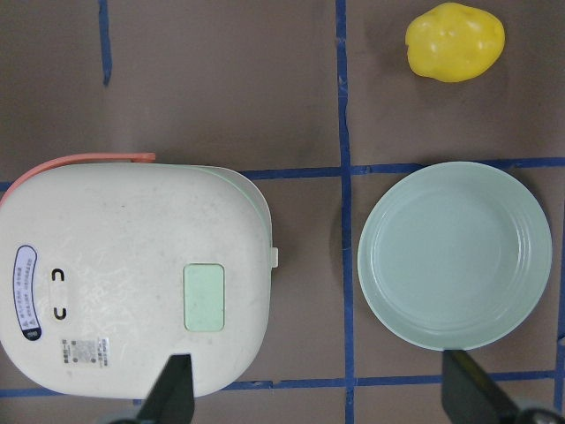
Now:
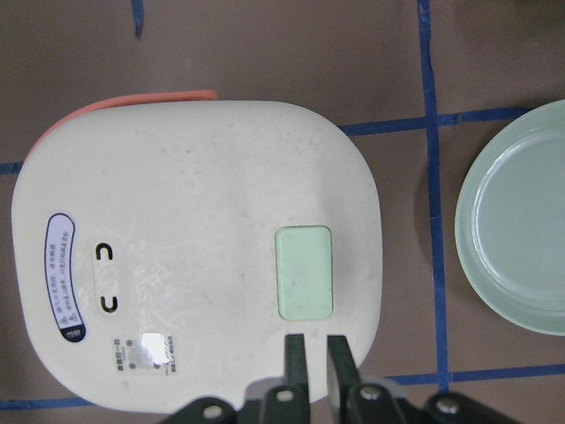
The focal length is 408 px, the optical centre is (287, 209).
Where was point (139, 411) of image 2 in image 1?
[79, 394]
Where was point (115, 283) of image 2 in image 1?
[65, 298]
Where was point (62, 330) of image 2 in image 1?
[23, 331]
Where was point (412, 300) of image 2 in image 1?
[326, 316]
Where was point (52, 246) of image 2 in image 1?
[19, 268]
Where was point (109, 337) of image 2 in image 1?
[58, 338]
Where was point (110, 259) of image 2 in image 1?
[62, 280]
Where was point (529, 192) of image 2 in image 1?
[420, 232]
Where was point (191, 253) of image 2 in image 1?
[121, 279]
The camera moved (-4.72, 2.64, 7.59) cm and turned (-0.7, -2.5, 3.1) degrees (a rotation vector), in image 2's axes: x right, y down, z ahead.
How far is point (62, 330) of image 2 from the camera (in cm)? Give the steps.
Same point in image 1: (23, 331)
Lens distortion: small
Without the rotation = (23, 331) rotated by (0.7, 2.5, -3.1) degrees = (55, 336)
Shift in x = 55 − 62 = -7 px, too small to triangulate
Estimated depth ≈ 19.6 cm
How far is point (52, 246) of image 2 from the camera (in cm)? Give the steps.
Same point in image 1: (19, 268)
Lens distortion: small
Without the rotation = (19, 268) rotated by (0.7, 2.5, -3.1) degrees = (48, 275)
Shift in y = 275 − 246 = 29 px
Pixels from centre = 275 − 209 = 66 px
Depth = (focal length × move down − pixels from centre × move ahead) / shift = (408 × 2.64 − 66 × 7.59) / 29 = (1077.12 − 500.94) / 29 = 576.18 / 29 = 19.9 cm
